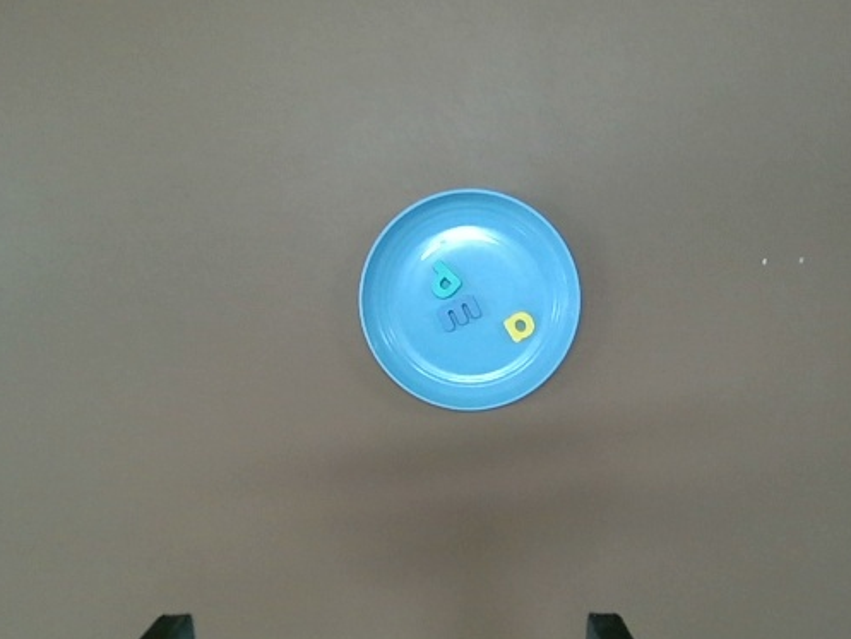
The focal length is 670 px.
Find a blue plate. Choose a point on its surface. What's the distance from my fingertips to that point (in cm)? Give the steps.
Where the fingertips would meet: at (393, 628), depth ~ 16.4 cm
Blue plate: at (470, 276), depth ~ 60.7 cm
Forward = object depth - fingertip depth = 60.7 - 16.4 = 44.3 cm
Right of the fingertips ~ 4.2 cm
Down from the fingertips ~ -15.4 cm
Total distance = sqrt(forward**2 + right**2 + down**2) = sqrt(44.3**2 + 4.2**2 + (-15.4)**2) = 47.1 cm
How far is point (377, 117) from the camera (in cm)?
59.0
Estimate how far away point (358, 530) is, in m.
0.665
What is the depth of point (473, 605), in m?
0.673
